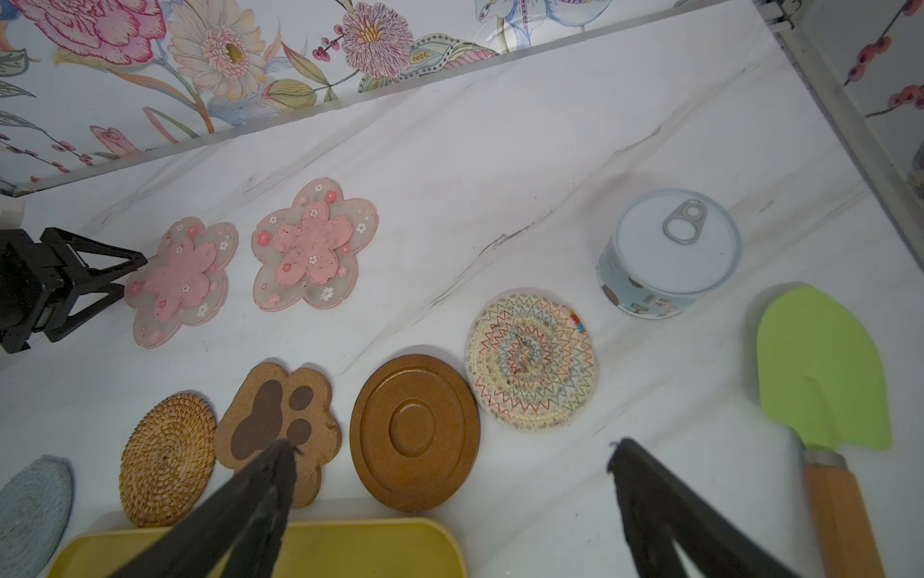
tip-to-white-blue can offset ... 149 mm to the right, 2 mm up, 133 mm forward.
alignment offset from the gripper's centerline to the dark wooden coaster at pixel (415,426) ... 26 mm to the left, 137 mm down.
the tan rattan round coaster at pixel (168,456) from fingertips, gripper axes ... 266 mm to the left, 198 mm down, 143 mm forward.
